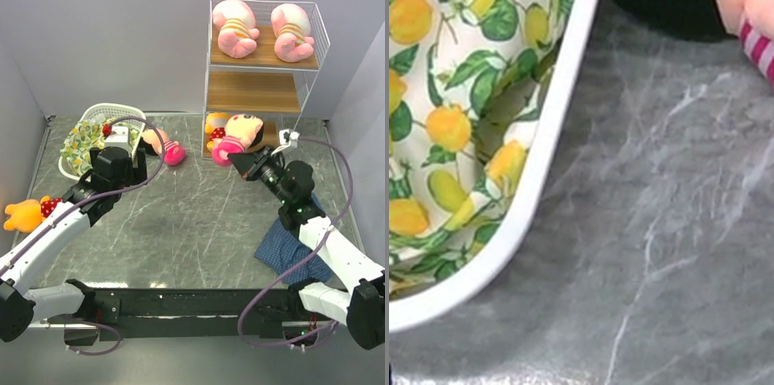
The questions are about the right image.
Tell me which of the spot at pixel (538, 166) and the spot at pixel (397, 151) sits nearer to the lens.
spot at pixel (538, 166)
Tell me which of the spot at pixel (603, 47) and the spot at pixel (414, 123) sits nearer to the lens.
spot at pixel (414, 123)
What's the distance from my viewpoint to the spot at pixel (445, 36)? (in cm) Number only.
35.5
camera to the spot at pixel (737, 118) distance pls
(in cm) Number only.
40.1
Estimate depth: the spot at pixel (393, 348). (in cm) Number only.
36.6
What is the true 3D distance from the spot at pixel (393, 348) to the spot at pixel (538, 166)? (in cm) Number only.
13.5
